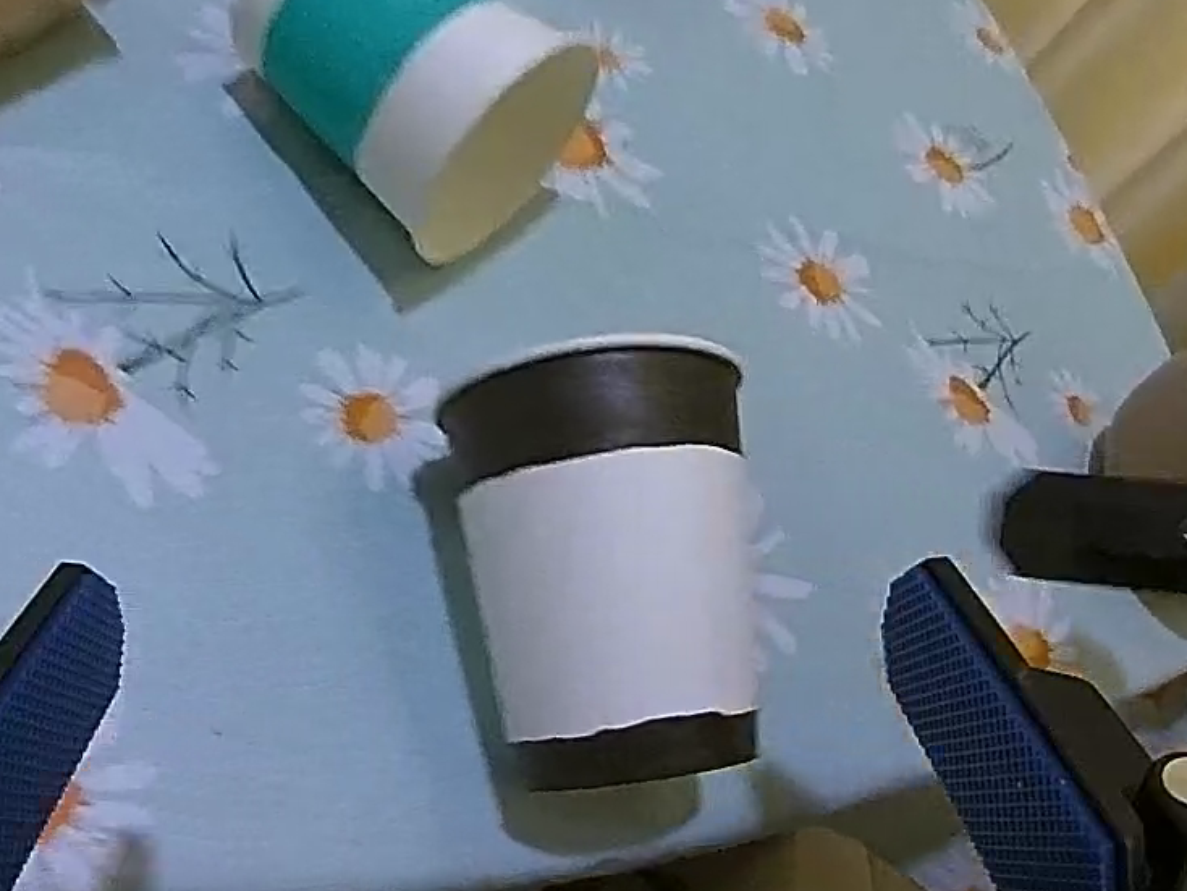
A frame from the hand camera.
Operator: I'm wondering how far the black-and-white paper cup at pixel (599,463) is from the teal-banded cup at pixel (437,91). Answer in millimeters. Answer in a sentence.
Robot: The direct distance between the teal-banded cup at pixel (437,91) and the black-and-white paper cup at pixel (599,463) works out to 104 mm.
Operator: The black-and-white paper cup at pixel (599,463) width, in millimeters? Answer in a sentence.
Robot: The span of the black-and-white paper cup at pixel (599,463) from edge to edge is 61 mm.
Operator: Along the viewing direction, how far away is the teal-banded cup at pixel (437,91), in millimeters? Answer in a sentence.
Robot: The teal-banded cup at pixel (437,91) sits 247 mm from the camera.
